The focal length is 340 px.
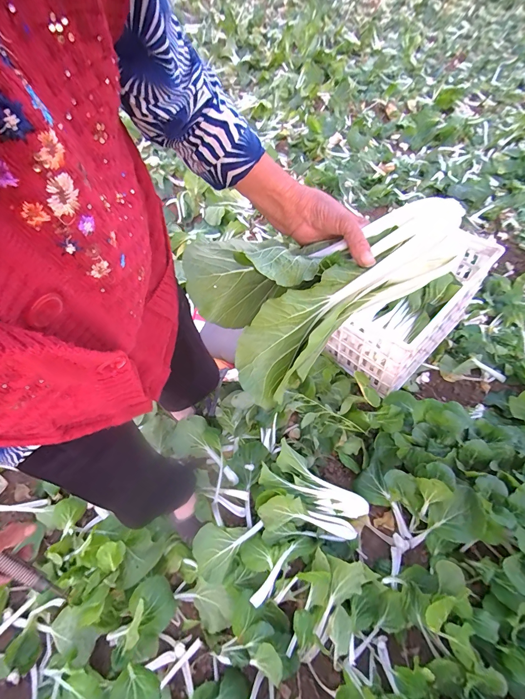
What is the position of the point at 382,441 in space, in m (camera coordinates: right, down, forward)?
(0.344, 0.263, 0.966)

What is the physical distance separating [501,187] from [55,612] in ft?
7.732

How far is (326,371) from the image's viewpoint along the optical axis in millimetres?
1118

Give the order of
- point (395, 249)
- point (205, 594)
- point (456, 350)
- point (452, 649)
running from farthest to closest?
point (456, 350)
point (205, 594)
point (452, 649)
point (395, 249)

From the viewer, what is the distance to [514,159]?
1712 mm

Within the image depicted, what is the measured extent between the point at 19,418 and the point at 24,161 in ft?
0.632

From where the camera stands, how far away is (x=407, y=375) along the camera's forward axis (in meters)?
1.136

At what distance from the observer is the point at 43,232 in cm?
17.5

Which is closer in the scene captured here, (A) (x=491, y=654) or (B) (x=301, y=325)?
(B) (x=301, y=325)

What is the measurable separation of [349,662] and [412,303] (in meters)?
0.887

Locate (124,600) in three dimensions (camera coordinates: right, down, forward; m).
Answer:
(-0.346, 0.630, 0.846)

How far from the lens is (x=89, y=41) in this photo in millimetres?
173

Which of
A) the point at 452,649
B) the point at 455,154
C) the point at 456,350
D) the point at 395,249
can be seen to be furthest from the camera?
the point at 455,154

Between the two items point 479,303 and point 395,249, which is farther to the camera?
point 479,303

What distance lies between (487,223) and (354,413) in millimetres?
1163

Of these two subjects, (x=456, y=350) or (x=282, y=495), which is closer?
(x=282, y=495)

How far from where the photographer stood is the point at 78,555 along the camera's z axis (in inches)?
32.58

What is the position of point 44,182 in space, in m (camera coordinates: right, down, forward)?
(-0.102, -0.078, 0.159)

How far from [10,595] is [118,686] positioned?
393 millimetres

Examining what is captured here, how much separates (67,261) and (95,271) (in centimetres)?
1.6

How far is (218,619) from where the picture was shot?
817mm

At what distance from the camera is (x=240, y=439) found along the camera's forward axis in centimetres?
103.6

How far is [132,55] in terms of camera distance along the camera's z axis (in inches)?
8.97
